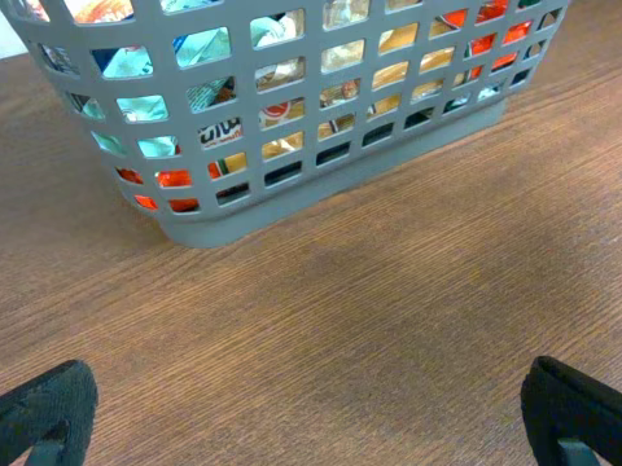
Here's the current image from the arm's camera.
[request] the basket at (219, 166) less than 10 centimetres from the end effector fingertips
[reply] no
